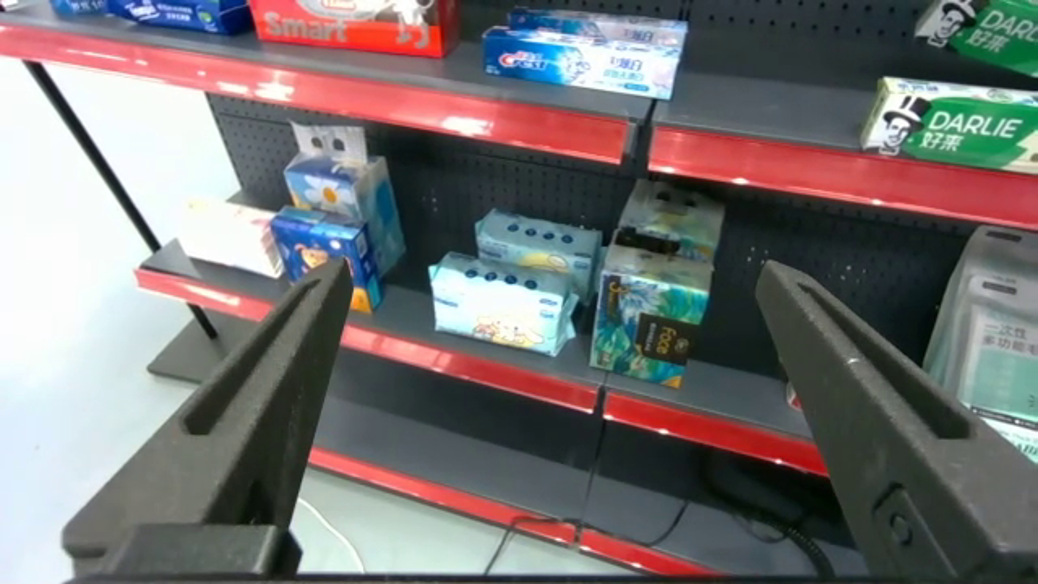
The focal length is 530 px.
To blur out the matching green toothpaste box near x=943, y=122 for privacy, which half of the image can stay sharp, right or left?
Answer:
Left.
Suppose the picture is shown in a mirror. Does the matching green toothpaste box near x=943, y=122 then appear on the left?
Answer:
Yes.
